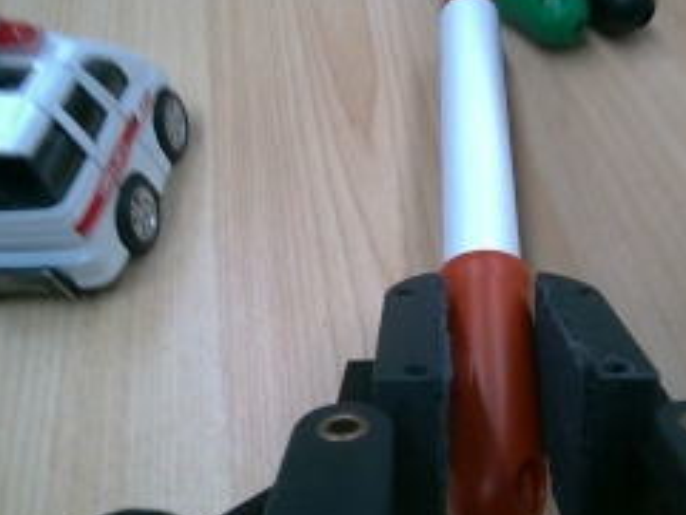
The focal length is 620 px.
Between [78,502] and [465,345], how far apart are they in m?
0.075

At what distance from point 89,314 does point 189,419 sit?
0.035m

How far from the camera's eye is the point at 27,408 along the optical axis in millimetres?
127

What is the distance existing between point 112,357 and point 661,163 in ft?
0.426

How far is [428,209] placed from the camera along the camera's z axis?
0.140 meters

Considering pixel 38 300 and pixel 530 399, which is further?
pixel 38 300

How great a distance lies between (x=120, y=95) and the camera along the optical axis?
5.50 inches

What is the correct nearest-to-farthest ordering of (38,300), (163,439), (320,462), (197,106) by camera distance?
(320,462), (163,439), (38,300), (197,106)

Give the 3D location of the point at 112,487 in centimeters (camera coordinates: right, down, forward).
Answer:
(-4.0, 4.1, 11.5)

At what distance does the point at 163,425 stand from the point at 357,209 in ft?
0.201

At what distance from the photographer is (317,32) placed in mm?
187

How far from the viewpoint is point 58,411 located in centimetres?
12.6

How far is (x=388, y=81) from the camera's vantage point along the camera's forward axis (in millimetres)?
170

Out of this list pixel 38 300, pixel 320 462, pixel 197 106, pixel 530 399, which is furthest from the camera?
pixel 197 106

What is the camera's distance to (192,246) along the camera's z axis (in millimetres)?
145

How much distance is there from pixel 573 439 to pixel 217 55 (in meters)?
0.152

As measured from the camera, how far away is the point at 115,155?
0.135 metres

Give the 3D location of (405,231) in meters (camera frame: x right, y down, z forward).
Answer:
(0.014, -0.006, 0.139)

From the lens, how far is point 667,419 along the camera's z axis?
0.065 meters

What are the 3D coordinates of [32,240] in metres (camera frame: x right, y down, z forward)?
(-0.057, -0.003, 0.126)

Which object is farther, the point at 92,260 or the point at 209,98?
the point at 209,98

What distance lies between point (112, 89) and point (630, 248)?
11.5 centimetres
